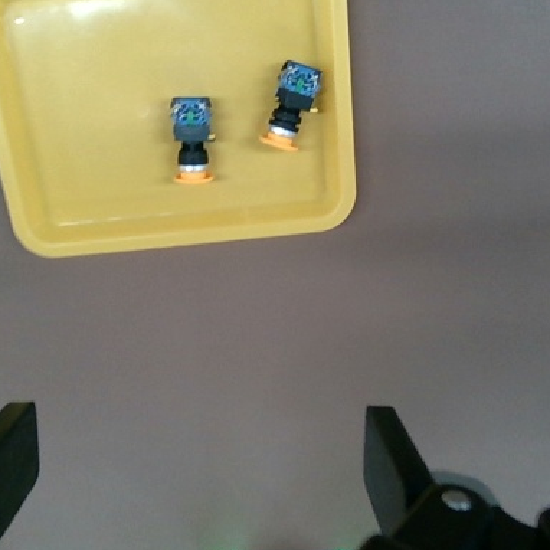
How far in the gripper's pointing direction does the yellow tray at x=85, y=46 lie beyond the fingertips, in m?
0.381 metres
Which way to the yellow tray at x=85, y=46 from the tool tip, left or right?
left
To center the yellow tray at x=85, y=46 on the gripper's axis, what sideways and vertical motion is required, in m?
left 0.134 metres; up 0.175 metres
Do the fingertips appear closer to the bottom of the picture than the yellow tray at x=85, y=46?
yes
